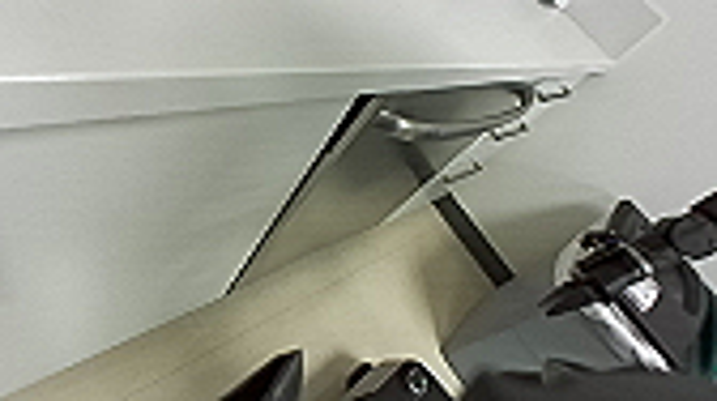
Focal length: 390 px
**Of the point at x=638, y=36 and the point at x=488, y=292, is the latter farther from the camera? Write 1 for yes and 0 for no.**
1

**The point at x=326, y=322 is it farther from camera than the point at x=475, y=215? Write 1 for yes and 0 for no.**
0

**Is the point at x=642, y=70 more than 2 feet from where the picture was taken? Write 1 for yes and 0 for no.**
1

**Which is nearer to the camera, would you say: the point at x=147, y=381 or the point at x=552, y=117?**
The point at x=147, y=381 is closer to the camera.

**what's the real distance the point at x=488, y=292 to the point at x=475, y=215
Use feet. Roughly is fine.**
Approximately 1 foot.

